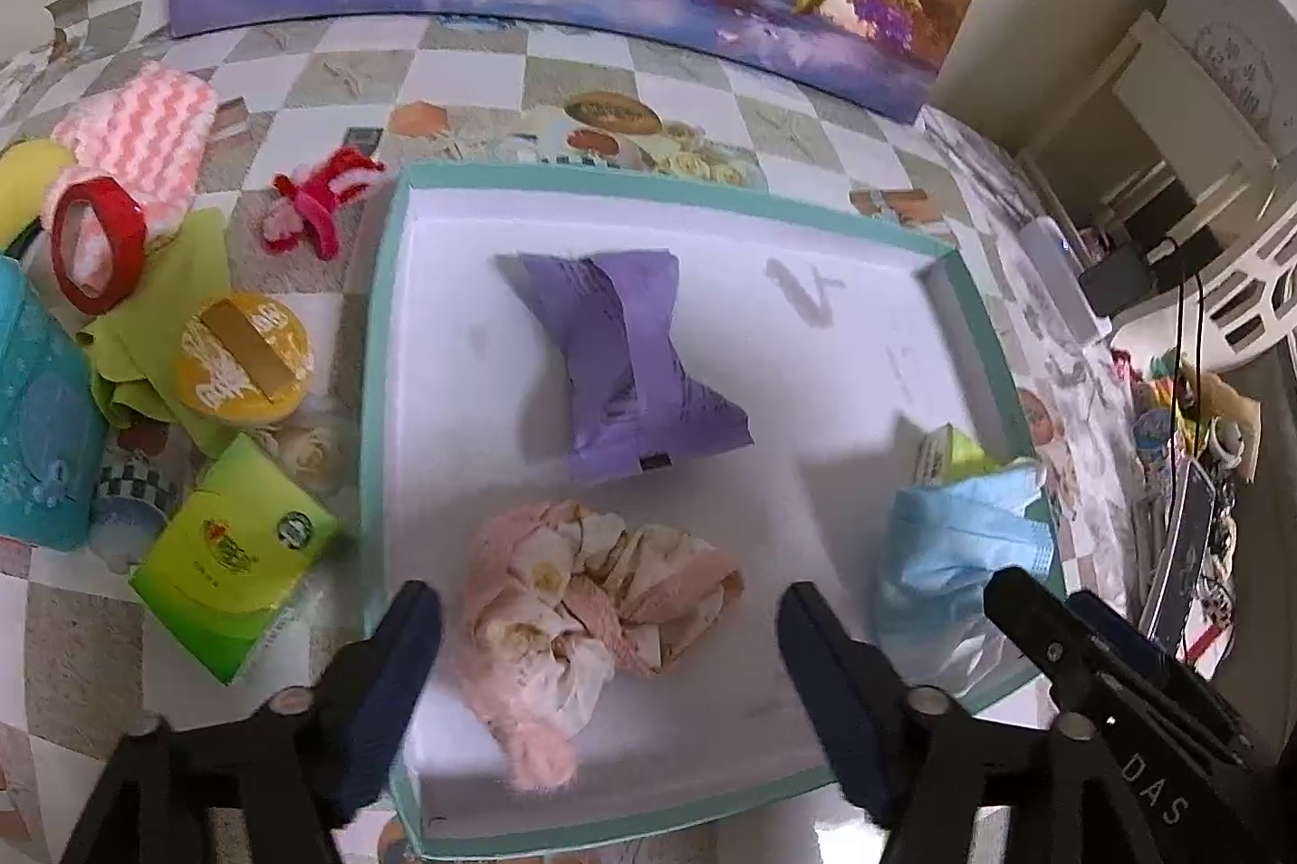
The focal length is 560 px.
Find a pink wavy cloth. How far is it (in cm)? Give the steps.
Location: (574, 597)
Edges: (478, 539), (618, 667)
Size in the image = √((618 - 478)² + (667 - 539)²) = 190 px
True size ≈ 5.3 cm
Depth = focal length × true size / size in the image = 560 × 5.3 / 190 = 15.6 cm
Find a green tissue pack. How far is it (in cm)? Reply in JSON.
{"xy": [223, 572], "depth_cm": 12.9}
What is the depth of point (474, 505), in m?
0.176
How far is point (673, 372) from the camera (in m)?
0.164
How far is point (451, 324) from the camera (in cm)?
19.6
